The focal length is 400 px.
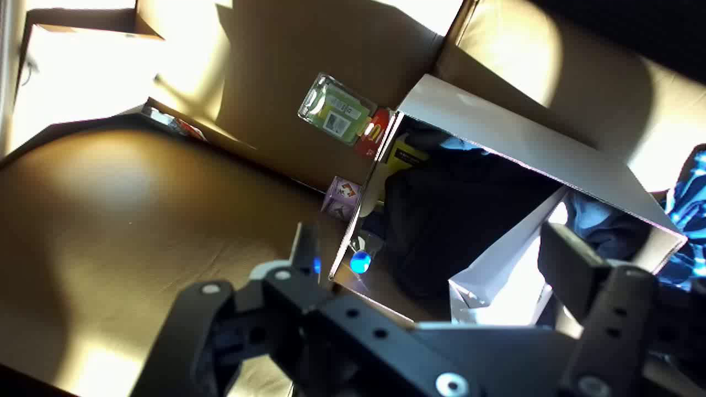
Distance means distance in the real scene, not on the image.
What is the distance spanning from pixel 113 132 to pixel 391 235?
1.872ft

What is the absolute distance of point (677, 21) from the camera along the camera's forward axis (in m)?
0.67

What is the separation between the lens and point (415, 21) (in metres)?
0.70

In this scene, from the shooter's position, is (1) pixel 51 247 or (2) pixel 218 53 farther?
(2) pixel 218 53

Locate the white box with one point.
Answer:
(496, 119)

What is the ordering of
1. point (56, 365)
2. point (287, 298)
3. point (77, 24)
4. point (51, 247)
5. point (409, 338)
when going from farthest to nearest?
point (77, 24)
point (51, 247)
point (56, 365)
point (287, 298)
point (409, 338)

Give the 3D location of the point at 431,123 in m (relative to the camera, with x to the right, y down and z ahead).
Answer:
(0.099, -0.100, 0.526)

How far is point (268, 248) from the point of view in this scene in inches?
27.43

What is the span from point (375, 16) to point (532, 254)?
468mm

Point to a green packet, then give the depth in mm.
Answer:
(337, 108), 756 mm

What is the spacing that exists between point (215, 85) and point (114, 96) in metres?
0.18

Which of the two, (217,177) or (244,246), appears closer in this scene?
(244,246)

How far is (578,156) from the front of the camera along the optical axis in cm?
64.7

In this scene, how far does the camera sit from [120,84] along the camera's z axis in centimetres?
74.0

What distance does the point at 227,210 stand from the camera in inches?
29.04

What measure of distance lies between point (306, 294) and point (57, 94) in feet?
2.42

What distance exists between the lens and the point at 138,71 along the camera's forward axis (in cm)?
75.7

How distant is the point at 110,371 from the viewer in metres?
0.52

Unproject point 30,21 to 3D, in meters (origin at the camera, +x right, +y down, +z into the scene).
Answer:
(-0.475, -0.261, 0.592)
